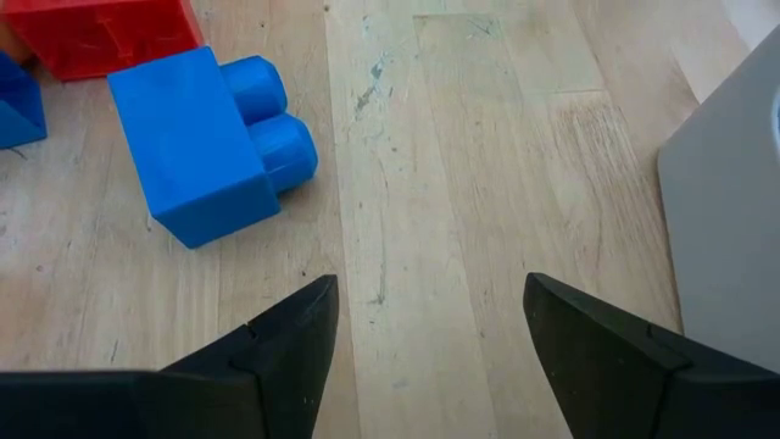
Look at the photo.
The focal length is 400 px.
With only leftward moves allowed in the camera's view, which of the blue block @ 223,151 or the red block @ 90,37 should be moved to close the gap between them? The blue block
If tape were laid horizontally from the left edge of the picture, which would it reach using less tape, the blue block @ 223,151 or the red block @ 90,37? The red block
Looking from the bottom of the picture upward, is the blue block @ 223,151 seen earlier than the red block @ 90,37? Yes
